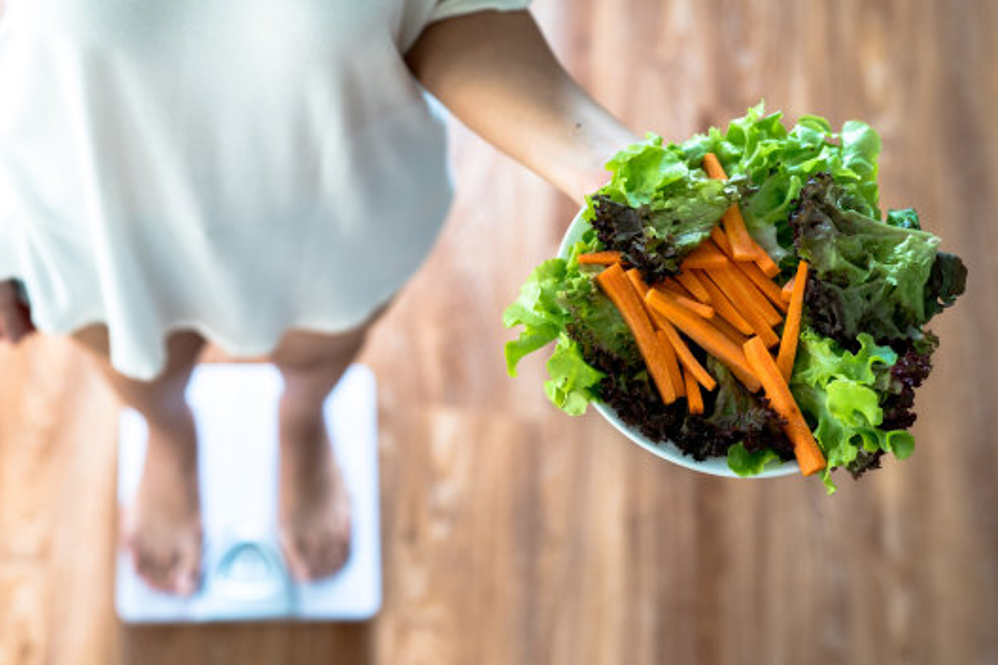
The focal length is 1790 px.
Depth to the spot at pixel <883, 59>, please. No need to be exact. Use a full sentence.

The range from the camera to the spot at pixel <883, 59> is 7 ft.

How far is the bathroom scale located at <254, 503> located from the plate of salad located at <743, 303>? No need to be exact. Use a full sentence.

In the real scene, the bathroom scale located at <254, 503> and the plate of salad located at <743, 303> are separated by 3 ft, point to point.

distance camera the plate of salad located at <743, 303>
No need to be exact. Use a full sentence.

From where the picture was taken, the plate of salad located at <743, 303> is about 4 ft away.

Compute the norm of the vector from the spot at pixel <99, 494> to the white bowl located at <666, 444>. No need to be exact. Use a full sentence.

The segment joining the spot at pixel <99, 494> and the white bowl located at <666, 444> has a length of 3 ft.

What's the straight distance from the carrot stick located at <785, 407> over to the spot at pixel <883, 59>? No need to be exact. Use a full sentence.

The 3D distance between the carrot stick located at <785, 407> and the spot at pixel <883, 59> comes to 4 ft.

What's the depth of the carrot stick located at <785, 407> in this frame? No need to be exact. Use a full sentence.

Measured from the camera, the carrot stick located at <785, 407> is 3 ft away.

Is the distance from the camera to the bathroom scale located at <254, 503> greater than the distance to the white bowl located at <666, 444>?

yes

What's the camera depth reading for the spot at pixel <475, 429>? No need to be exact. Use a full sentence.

From the lens, the spot at pixel <475, 429> is about 7 ft away.

